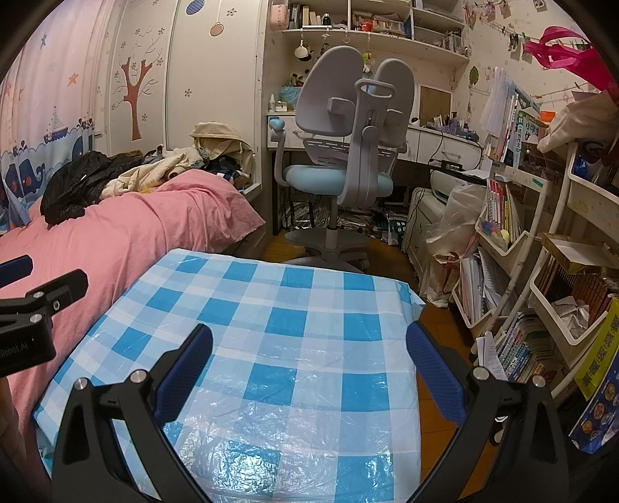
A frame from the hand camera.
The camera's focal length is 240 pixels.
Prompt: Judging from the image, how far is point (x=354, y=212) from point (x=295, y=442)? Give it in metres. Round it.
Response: 1.53m.

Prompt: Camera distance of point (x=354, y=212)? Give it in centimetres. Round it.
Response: 159cm.

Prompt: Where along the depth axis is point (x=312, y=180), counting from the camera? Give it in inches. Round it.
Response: 29in.

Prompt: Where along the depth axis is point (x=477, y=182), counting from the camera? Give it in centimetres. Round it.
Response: 79cm.

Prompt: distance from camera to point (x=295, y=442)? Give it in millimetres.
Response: 193mm.

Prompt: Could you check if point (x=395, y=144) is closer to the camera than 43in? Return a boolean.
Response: True

